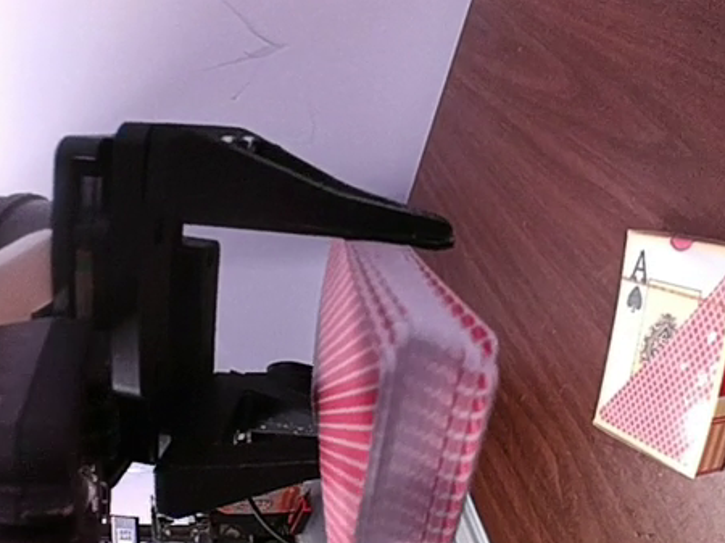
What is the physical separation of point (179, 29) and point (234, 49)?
53 mm

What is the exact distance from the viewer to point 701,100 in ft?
0.665

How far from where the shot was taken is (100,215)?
0.124 m

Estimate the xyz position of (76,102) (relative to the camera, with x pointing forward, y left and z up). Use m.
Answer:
(0.447, 0.266, 0.160)

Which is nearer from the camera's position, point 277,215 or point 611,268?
point 277,215

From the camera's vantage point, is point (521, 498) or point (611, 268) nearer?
point (611, 268)

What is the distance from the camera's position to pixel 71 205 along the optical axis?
12.3cm

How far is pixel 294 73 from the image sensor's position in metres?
0.454

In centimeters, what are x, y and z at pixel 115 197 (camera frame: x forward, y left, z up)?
(12.1, 5.9, 1.8)

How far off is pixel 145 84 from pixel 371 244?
40.8 centimetres

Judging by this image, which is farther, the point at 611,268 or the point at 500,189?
the point at 500,189

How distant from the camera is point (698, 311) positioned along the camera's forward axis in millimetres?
182

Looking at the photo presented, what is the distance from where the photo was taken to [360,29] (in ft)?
1.446

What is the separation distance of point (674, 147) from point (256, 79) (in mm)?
349

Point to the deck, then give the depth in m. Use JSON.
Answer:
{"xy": [397, 435], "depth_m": 0.081}

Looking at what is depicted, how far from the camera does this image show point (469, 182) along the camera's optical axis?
406 mm

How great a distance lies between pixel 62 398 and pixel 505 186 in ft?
1.084

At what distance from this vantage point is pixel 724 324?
0.170 meters
